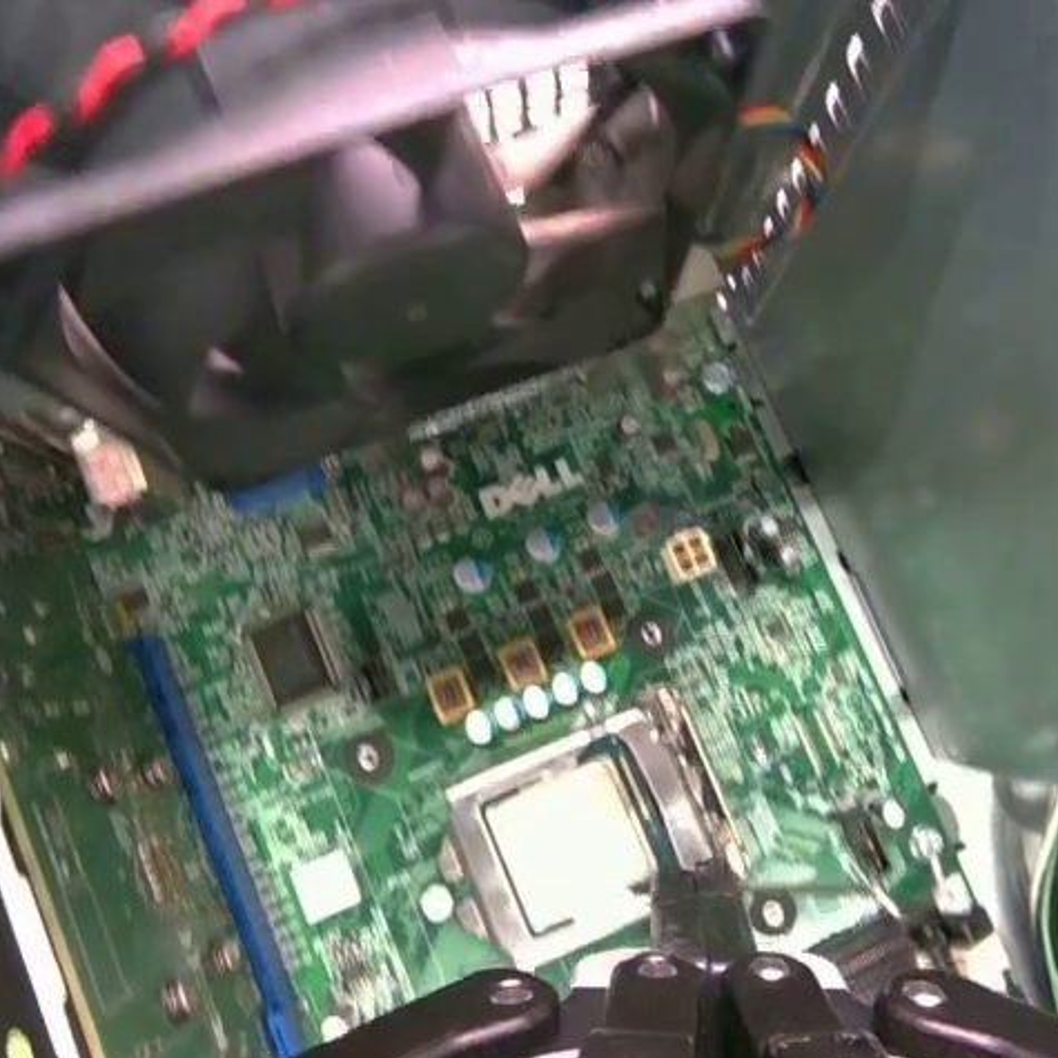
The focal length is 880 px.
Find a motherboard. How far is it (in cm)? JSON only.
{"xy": [366, 729], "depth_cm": 21.4}
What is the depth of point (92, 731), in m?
0.168
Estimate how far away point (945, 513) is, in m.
0.182
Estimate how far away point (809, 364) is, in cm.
21.4
